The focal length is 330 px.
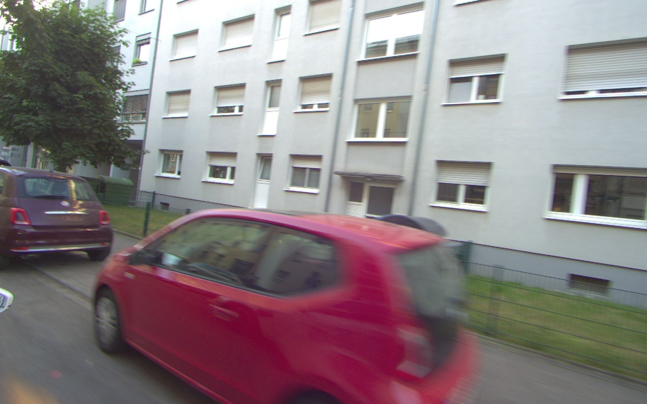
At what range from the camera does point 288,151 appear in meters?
12.4

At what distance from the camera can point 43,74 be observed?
10.5 m

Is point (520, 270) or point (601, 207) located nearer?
point (520, 270)

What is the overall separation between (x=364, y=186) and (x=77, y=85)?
33.6 ft

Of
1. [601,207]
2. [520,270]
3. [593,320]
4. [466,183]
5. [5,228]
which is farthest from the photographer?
[601,207]

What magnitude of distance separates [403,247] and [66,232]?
5652mm

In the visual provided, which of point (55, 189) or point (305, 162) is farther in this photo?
point (305, 162)

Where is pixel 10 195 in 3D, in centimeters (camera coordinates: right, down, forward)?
(-469, -22, 496)

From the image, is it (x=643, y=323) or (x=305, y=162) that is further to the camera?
(x=305, y=162)

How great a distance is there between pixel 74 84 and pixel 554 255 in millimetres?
16266

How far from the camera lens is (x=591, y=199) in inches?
431

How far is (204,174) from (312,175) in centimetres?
572

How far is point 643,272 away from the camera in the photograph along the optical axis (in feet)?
23.7

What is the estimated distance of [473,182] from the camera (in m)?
9.22

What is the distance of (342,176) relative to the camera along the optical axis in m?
10.9

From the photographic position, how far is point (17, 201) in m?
4.97

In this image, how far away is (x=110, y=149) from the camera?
1229 cm

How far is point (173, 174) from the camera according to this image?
16.4 metres

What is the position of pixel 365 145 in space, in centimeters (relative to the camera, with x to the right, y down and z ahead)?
(132, -205, 1088)

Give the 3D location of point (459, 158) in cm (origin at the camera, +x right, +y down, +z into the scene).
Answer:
(375, -140, 925)

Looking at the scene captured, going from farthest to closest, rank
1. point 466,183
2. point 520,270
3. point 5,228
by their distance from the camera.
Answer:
point 466,183, point 520,270, point 5,228

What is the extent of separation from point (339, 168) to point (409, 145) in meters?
2.44

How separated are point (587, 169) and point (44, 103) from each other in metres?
16.4
